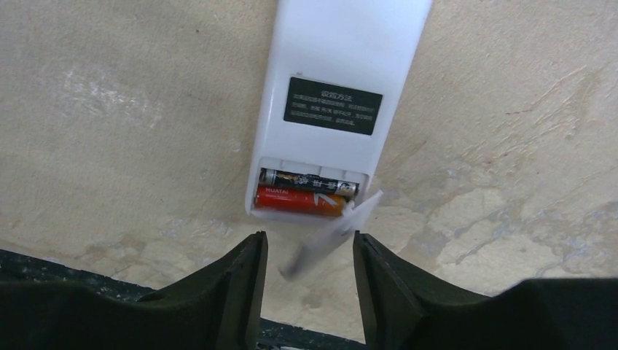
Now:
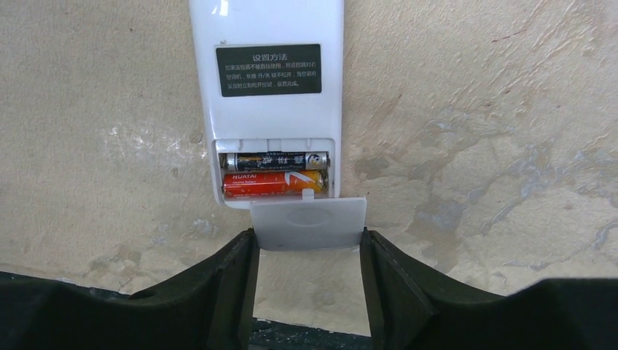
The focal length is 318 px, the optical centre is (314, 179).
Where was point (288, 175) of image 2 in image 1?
[316, 196]
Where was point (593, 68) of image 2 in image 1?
[568, 149]
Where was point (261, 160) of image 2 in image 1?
[297, 180]
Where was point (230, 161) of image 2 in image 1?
[269, 176]
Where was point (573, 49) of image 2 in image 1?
[560, 132]
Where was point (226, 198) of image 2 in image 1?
[254, 208]
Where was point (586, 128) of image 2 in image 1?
[551, 193]
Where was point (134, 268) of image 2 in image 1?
[135, 257]
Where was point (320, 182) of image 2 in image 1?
[343, 206]
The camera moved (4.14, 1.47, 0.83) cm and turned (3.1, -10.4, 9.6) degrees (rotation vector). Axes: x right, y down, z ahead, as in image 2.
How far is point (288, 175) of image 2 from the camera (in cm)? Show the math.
Match in image 1: (316, 196)
Lens distortion: small
With the camera's turn undone = (316, 196) rotated by (-3.1, 10.4, -9.6) degrees = (379, 208)
Parallax in x = 379 - 288 = 91 px
Pixels from centre = 379 - 314 = 65 px
Depth = (focal length * move right - pixels from centre * move ahead) / parallax = (318 * 4.14 - 65 * 0.83) / 91 = (1316.52 - 53.95) / 91 = 1262.57 / 91 = 13.9 cm
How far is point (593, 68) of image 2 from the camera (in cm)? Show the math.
Match in image 1: (568, 149)
Lens distortion: small
With the camera's turn undone = (568, 149) rotated by (-3.1, 10.4, -9.6) degrees = (667, 108)
Parallax in x = 667 - 593 = 74 px
Pixels from centre = 667 - 314 = 353 px
Depth = (focal length * move right - pixels from centre * move ahead) / parallax = (318 * 4.14 - 353 * 0.83) / 74 = (1316.52 - 292.99) / 74 = 1023.53 / 74 = 13.8 cm
